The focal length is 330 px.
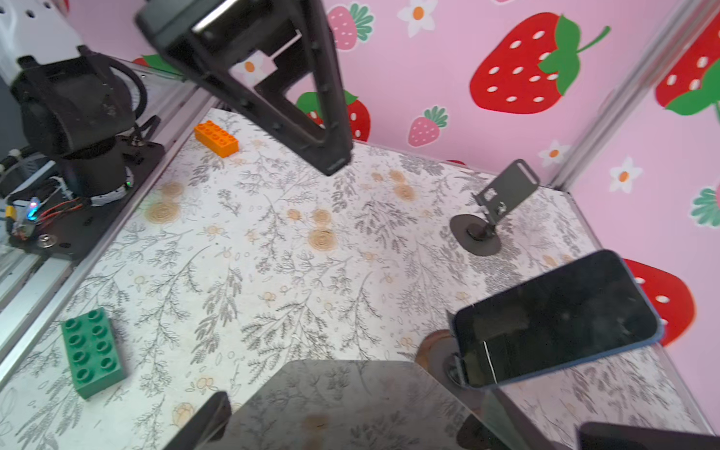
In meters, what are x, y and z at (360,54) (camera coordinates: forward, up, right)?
(0.588, 0.288, 0.001)

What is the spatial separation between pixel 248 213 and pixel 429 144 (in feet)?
1.38

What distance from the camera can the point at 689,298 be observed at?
46.1 centimetres

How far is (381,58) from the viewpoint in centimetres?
58.9

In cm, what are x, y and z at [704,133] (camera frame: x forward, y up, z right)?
(48.2, 12.6, 50.7)

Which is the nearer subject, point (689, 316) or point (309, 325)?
point (309, 325)

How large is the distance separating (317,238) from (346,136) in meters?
0.31

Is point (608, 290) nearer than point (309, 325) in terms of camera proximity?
Yes

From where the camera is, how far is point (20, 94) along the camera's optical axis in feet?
0.94

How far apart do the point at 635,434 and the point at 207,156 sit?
22.59 inches

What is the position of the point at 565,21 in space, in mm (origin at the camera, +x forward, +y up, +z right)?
(539, 314, 339)

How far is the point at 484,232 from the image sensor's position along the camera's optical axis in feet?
1.72

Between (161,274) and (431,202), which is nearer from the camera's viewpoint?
(161,274)

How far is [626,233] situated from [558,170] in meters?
0.20

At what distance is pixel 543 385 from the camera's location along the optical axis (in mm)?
375

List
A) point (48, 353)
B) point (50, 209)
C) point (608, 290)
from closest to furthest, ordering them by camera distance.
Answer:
1. point (608, 290)
2. point (48, 353)
3. point (50, 209)

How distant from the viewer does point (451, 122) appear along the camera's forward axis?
0.66m

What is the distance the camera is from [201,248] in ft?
1.28

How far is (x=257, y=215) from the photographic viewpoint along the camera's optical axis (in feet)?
1.46

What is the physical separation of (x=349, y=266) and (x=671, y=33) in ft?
2.04

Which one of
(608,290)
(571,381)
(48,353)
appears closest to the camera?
(608,290)

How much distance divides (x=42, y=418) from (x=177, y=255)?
16.7 centimetres

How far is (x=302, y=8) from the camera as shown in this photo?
0.12 m
